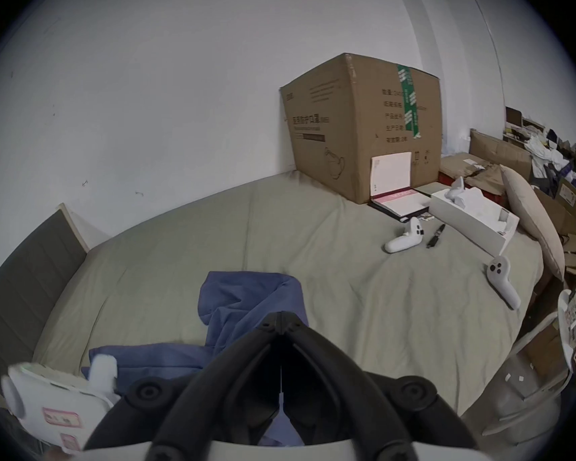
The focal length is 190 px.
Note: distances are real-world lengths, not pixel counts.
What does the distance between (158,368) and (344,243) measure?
1.535 ft

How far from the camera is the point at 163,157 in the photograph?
31.68 inches

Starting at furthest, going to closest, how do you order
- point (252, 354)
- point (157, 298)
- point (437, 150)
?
point (437, 150), point (157, 298), point (252, 354)

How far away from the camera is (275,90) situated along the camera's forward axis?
0.851m

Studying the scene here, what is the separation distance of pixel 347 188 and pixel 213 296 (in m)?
0.555

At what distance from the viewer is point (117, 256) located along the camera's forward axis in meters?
0.606

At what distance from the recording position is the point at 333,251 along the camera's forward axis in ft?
1.435

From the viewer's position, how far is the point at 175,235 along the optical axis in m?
0.646

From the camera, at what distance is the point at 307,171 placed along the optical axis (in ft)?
3.108

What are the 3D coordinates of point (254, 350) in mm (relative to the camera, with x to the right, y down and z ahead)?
(-14, 51, 70)

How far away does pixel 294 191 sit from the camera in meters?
0.792

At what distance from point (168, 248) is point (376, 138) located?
2.577ft

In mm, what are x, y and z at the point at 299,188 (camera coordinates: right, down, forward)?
(51, -181, 812)

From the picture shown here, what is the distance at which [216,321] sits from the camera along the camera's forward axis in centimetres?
29.0

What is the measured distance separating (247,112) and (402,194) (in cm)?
82.9

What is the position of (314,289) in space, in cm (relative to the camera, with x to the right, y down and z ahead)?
(5.2, 11.4, 35.3)

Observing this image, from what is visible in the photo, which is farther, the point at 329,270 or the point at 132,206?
the point at 132,206

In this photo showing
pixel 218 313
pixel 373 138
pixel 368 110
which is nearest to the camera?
pixel 218 313

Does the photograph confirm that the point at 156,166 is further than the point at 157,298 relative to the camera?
Yes

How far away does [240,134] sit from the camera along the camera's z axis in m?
0.905

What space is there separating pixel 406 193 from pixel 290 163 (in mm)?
680

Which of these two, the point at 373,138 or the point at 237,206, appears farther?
the point at 237,206

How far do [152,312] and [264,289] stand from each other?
0.284m
